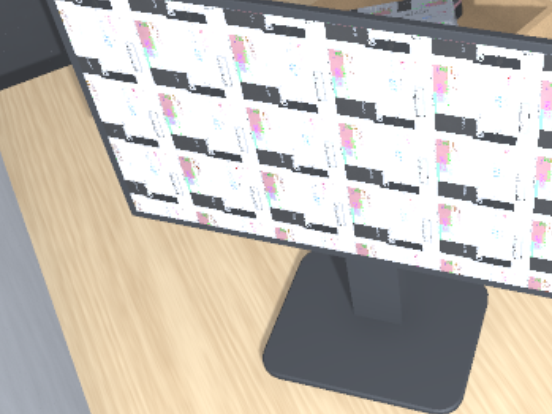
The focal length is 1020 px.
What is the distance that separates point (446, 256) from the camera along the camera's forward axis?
3.155 feet

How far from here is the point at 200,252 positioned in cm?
122.2

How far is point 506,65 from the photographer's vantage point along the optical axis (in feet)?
2.445

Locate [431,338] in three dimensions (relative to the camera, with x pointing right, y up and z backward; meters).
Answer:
(0.166, -0.141, -1.088)

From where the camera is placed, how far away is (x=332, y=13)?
0.770m

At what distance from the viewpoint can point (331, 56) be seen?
804 mm

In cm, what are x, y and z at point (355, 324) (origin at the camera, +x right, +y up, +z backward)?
(8.7, -12.8, -111.4)

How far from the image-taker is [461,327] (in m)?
1.091

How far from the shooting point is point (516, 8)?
4.434ft

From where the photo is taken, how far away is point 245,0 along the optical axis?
794 mm

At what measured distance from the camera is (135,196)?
1068 mm
